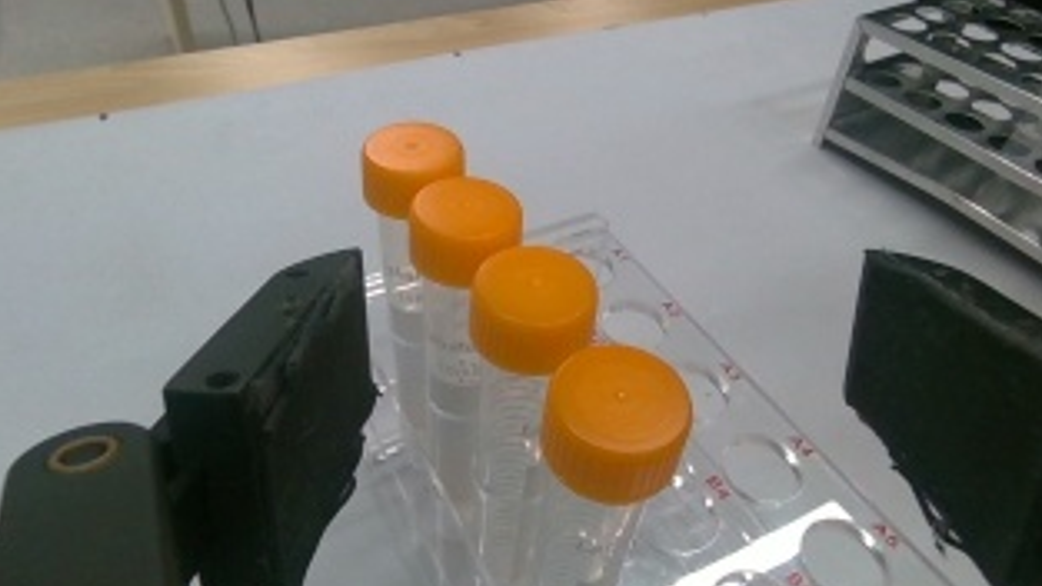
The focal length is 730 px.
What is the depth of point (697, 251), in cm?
32.3
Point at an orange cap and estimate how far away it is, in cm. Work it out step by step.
Pixel: (617, 427)
Edges: (596, 500), (633, 352)
Size in the image = √((633 - 596)² + (500 - 352)²) = 153 px
Actual size ≈ 2.2 cm
Depth = focal length · actual size / size in the image = 730 · 2.2 / 153 = 10.5 cm
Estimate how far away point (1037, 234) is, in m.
0.32
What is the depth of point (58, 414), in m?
0.23
